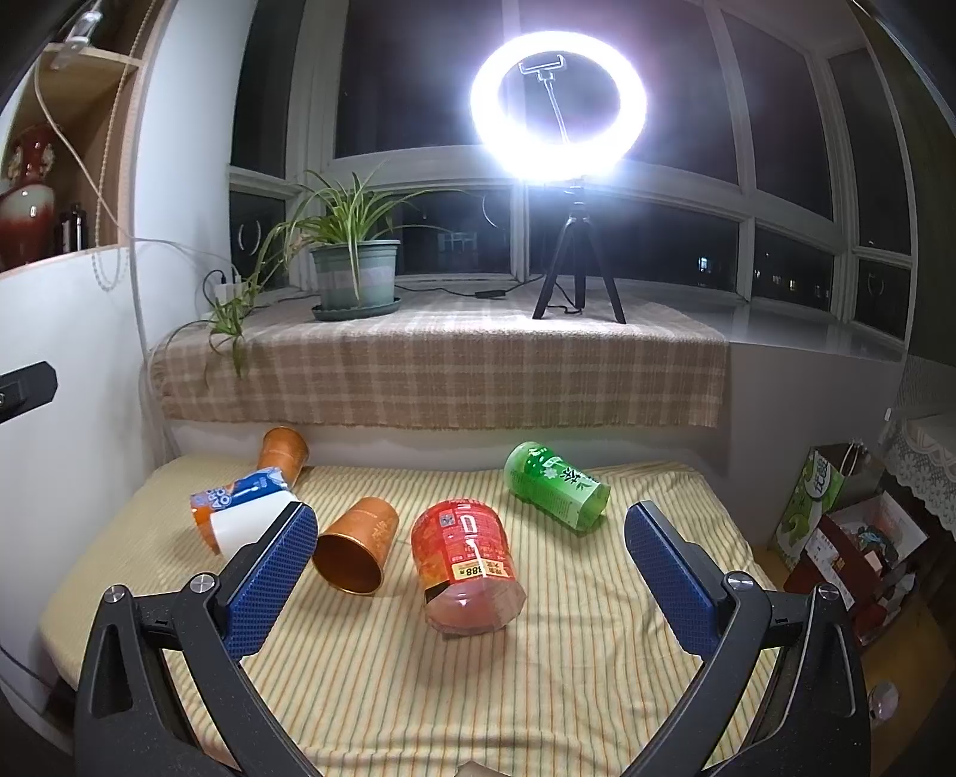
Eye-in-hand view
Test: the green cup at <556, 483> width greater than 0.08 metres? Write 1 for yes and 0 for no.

0

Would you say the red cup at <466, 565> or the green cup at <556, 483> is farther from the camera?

green cup

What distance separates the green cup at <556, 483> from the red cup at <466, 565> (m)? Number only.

0.168

